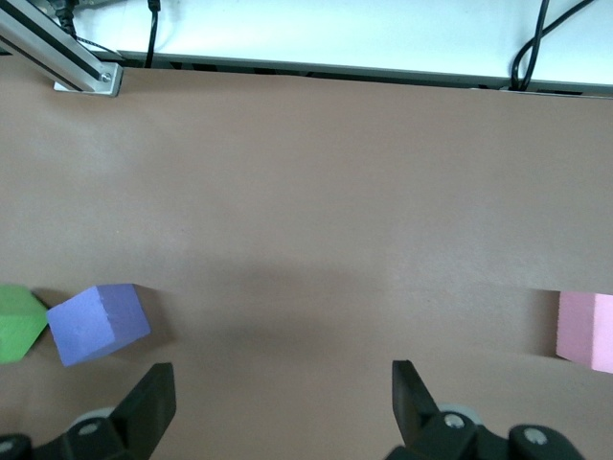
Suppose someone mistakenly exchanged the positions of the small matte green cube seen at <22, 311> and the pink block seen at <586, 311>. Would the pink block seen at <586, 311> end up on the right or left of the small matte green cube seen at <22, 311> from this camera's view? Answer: Left
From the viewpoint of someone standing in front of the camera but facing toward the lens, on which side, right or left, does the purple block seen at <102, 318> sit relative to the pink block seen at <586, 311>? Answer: Right
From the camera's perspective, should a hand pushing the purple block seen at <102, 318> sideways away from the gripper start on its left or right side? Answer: Right
